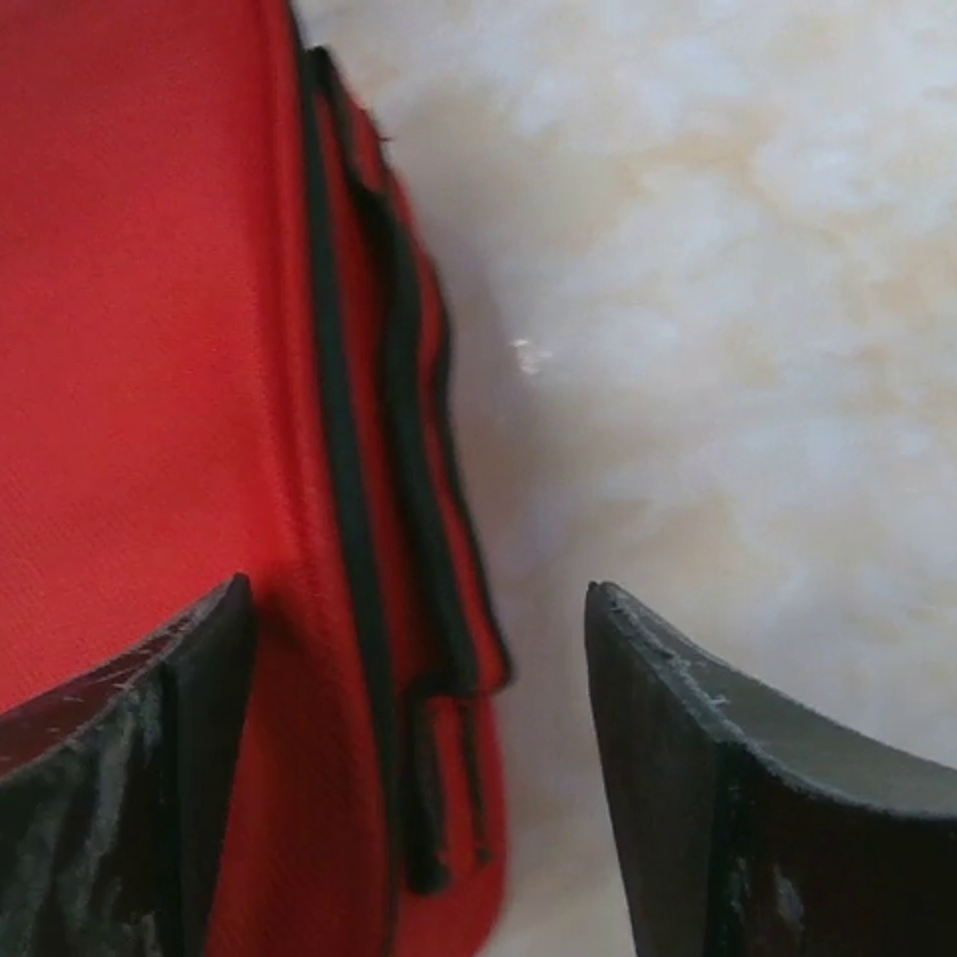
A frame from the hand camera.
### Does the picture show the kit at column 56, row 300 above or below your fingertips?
Above

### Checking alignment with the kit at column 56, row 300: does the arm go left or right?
Left

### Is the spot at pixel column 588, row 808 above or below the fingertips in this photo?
Below

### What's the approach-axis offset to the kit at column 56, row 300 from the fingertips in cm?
Around 6.3 cm

